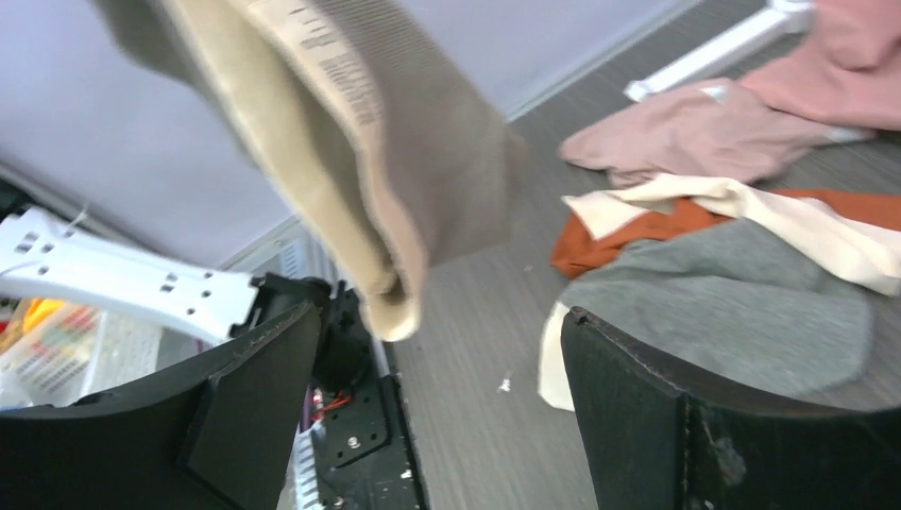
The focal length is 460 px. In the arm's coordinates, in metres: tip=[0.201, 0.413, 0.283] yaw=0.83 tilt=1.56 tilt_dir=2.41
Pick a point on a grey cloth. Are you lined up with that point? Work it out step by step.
Grey cloth: pixel (717, 294)
Where the gripper would land if lowered straight down: (594, 491)
Offset right in the picture ≈ 0.119 m
Offset up in the picture ≈ 0.107 m
Picture right, in the arm's axes = (cos(yaw), sin(yaw)) = (cos(0.83), sin(0.83)) = (0.675, 0.738)
Picture up, in the arm's axes = (-sin(yaw), cos(yaw)) = (-0.738, 0.675)
Move = offset right * picture right + offset up * picture up = 0.119 * (0.675, 0.738) + 0.107 * (-0.738, 0.675) = (0.001, 0.160) m
Target = tip + move = (0.201, 0.413) + (0.001, 0.160) = (0.202, 0.573) m
Distance to move = sqrt(0.001^2 + 0.160^2) = 0.160 m
Lined up (within 0.02 m)? 0.160 >= 0.02, so no
